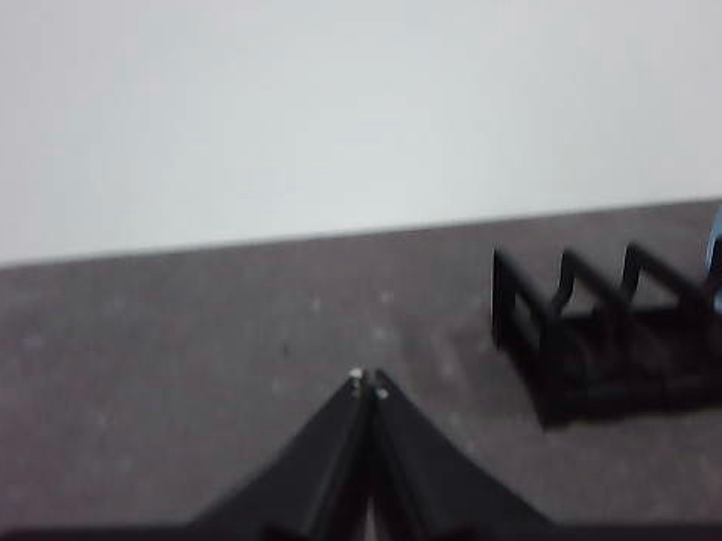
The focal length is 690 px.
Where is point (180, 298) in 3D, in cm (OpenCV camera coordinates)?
(-17.1, 2.7, 65.6)

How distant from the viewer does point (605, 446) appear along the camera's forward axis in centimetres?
41.8

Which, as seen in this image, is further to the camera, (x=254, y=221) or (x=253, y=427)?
(x=254, y=221)

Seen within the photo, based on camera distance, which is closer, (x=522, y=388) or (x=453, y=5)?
(x=522, y=388)

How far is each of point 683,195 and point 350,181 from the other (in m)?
0.419

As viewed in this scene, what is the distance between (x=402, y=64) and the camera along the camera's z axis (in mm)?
760

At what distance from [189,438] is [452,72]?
1.666 ft

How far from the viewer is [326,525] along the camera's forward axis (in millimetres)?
84

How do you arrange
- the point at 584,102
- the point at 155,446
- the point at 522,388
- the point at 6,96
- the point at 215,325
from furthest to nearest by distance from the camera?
the point at 584,102, the point at 6,96, the point at 215,325, the point at 522,388, the point at 155,446

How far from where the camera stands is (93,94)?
73.0 centimetres

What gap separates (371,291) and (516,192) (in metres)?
0.280

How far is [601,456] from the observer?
1.341 feet

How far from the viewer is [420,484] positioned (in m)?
0.088

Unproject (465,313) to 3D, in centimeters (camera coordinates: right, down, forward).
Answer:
(9.0, 3.7, 59.1)

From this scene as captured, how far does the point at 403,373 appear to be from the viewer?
50.8cm

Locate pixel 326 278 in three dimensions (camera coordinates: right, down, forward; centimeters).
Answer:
(-3.4, 0.8, 68.1)

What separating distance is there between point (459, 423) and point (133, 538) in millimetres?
405

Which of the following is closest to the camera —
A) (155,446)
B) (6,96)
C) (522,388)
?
(155,446)

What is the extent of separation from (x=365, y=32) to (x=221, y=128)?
7.43 inches

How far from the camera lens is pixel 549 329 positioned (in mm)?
417

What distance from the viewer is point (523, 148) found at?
2.662ft

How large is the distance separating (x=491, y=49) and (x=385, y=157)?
0.168 meters
